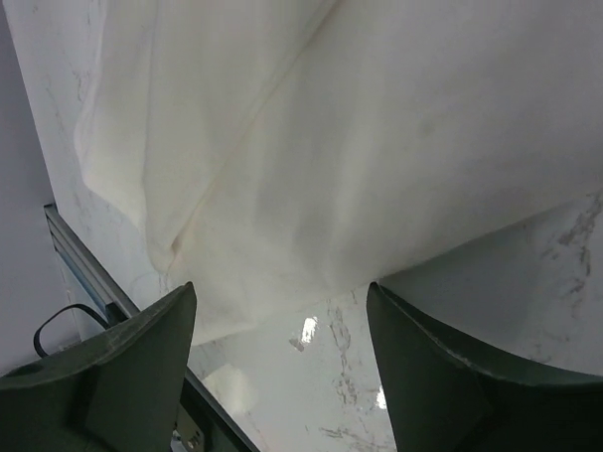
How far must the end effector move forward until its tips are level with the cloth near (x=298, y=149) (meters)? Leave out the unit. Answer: 0.047
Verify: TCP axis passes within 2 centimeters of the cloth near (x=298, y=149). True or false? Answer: False
